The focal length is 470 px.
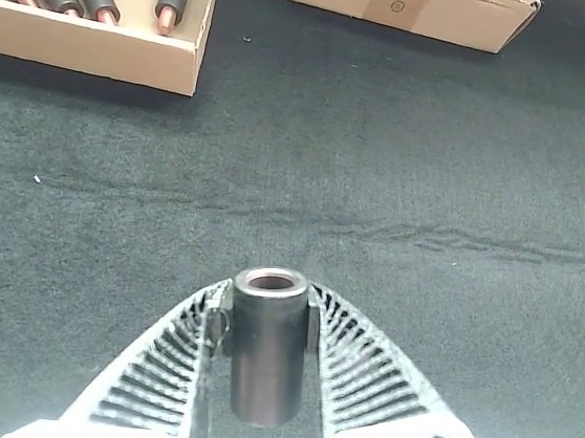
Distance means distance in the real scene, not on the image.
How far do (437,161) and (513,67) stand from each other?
0.147 metres

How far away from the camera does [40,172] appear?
10.75 inches

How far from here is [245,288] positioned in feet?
0.372

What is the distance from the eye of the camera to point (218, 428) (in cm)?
23.3

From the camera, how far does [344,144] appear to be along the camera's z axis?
1.107ft

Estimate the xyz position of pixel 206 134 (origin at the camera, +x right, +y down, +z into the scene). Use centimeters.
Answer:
(-5.7, -5.6, 31.3)

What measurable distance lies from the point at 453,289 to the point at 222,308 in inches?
8.78

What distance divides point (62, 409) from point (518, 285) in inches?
10.84

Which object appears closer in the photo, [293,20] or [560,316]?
[560,316]

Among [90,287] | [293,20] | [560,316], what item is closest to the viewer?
[90,287]

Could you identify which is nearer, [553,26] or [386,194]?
[386,194]

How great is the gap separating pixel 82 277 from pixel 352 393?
203mm

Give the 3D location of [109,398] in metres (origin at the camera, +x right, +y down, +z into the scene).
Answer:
(-0.032, 0.031, 0.083)

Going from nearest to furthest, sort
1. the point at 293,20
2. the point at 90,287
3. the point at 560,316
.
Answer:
the point at 90,287 → the point at 560,316 → the point at 293,20

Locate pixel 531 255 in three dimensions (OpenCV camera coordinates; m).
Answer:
(0.163, 0.025, 0.330)

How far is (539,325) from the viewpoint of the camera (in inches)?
12.02

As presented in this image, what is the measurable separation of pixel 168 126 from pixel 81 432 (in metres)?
0.256

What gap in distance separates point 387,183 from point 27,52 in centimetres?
23.9

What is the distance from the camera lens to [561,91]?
42.3cm

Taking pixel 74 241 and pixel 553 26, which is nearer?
pixel 74 241

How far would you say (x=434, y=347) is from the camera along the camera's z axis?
0.921ft

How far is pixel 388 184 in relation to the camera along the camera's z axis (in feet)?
1.080

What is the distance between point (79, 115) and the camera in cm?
29.6
